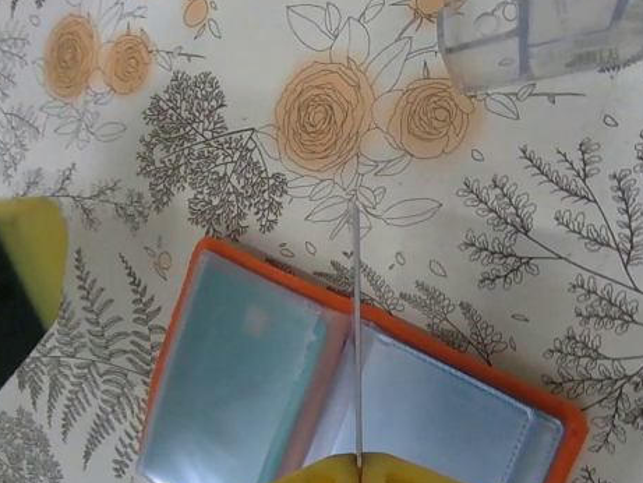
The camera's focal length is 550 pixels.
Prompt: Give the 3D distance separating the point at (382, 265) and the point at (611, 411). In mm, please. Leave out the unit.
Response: 81

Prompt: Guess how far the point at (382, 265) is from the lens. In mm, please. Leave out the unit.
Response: 181

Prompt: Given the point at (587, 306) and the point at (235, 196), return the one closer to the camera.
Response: point at (587, 306)

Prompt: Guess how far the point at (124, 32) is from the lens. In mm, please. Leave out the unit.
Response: 252

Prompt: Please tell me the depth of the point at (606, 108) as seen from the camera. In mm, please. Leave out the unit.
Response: 149

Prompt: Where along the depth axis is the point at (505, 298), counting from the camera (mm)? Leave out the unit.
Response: 160

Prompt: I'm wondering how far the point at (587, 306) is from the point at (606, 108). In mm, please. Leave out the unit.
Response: 55

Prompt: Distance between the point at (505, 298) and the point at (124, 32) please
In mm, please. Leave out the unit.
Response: 202

